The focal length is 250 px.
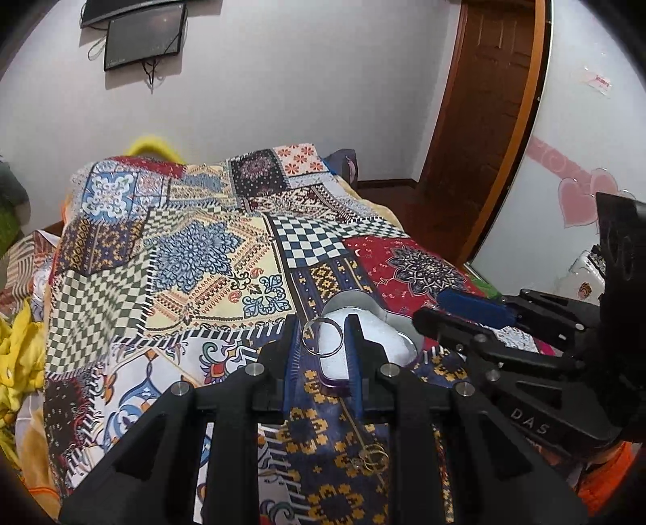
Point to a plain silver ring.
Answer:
(321, 336)

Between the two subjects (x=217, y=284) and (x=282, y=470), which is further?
(x=217, y=284)

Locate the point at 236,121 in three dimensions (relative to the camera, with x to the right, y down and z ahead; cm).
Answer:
(-47.1, -75.1, 113.3)

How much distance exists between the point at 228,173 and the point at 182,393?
70.0 cm

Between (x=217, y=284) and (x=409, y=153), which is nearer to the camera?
(x=217, y=284)

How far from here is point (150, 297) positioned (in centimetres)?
23.6

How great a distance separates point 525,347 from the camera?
0.696 ft

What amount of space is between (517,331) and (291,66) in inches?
57.87

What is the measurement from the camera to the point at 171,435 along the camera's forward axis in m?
0.04

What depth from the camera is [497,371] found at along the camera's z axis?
0.262 feet

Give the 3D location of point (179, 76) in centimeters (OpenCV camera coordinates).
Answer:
(-70.4, -89.4, 80.4)

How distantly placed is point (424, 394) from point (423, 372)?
0.17 m

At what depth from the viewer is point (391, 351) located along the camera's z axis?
20.4 cm

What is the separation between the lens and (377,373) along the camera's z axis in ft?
0.26

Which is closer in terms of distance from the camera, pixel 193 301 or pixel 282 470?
pixel 282 470

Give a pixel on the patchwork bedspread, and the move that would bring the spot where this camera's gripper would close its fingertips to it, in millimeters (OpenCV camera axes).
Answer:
(193, 258), offset (-164, -38, 153)

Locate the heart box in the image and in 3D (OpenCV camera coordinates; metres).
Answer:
(397, 343), at (0.067, 0.076, 0.211)

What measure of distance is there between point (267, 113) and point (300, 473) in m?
1.47

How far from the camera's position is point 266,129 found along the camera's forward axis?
1.25m

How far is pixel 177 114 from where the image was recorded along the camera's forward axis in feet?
3.06
